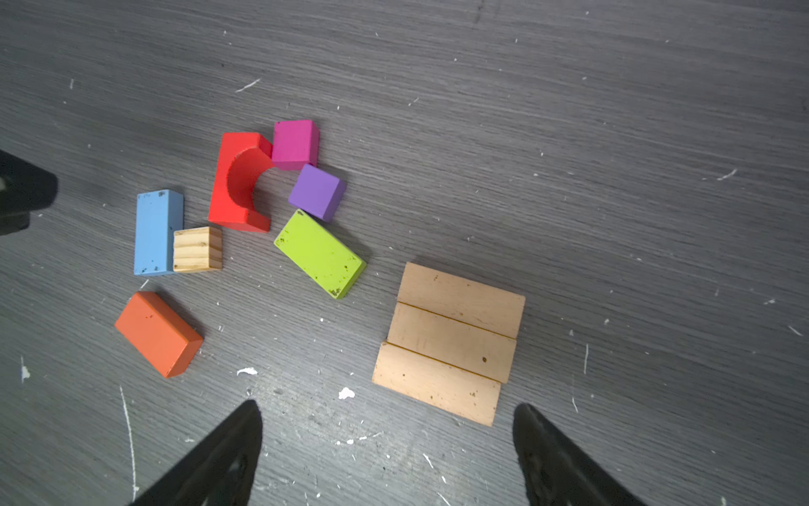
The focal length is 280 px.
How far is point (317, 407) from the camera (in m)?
0.195
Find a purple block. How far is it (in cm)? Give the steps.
Position in the image: (318, 190)
Opposite edges: (296, 182), (338, 203)
Apparent size = sqrt((338 - 296)^2 + (203 - 182)^2) = 47 px
True size: about 3.3 cm
Distance = focal length * true size / apparent size = 280 * 3.3 / 47 = 19.7 cm
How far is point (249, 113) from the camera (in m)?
0.233
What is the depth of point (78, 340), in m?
0.232
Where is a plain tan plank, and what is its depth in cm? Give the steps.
Position in the image: (428, 380)
Opposite edges: (376, 362), (496, 405)
Apparent size = sqrt((496 - 376)^2 + (405 - 362)^2) = 127 px
True size: about 7.4 cm
Distance = focal length * true size / apparent size = 280 * 7.4 / 127 = 16.3 cm
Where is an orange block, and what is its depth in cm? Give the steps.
Position in the image: (164, 338)
Opposite edges: (127, 304), (189, 363)
Apparent size = sqrt((189 - 127)^2 + (363 - 304)^2) = 86 px
True size: about 6.3 cm
Distance = focal length * true size / apparent size = 280 * 6.3 / 86 = 20.5 cm
